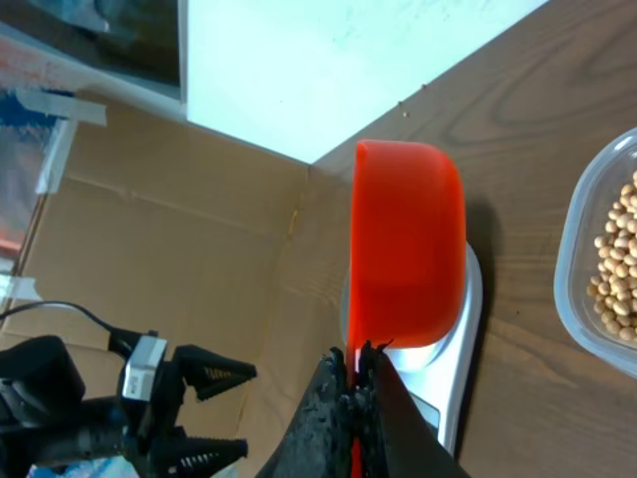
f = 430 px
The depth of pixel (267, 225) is 1.19 m.
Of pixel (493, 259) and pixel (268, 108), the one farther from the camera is pixel (268, 108).
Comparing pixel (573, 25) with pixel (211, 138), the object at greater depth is pixel (211, 138).
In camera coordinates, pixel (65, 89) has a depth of 1.07 m.
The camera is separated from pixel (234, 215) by 1.17 m.
